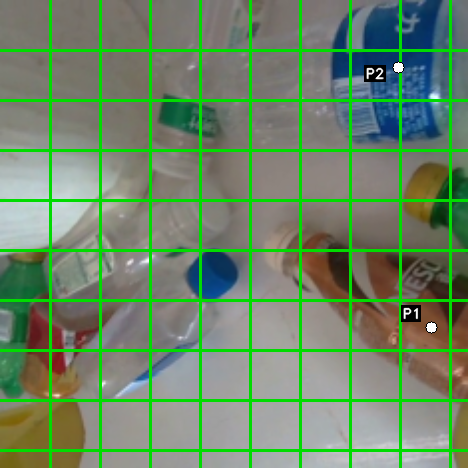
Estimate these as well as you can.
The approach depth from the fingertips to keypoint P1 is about 4 inches.
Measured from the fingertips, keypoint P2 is 6 inches away.
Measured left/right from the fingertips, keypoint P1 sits 3 inches right.
